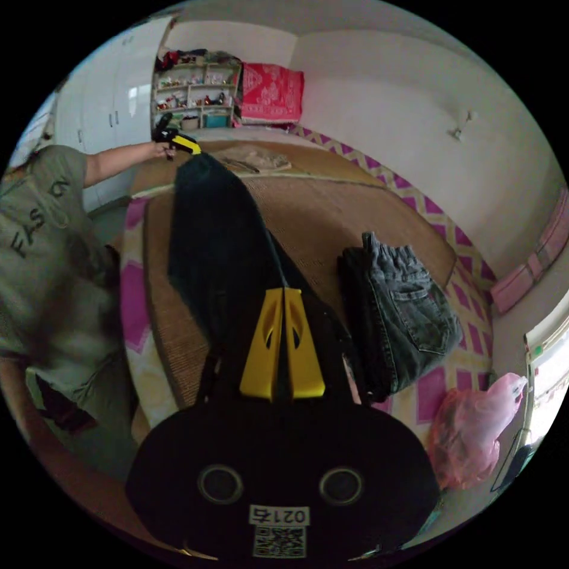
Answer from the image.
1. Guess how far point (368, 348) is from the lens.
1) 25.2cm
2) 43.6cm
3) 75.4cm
2
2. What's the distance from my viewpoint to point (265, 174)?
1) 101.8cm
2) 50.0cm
1
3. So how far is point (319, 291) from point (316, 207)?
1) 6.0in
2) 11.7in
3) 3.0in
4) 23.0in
4
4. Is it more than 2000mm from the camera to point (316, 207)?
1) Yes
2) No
2
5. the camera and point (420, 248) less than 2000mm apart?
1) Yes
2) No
1
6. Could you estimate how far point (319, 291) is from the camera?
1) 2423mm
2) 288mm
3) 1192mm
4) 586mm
4
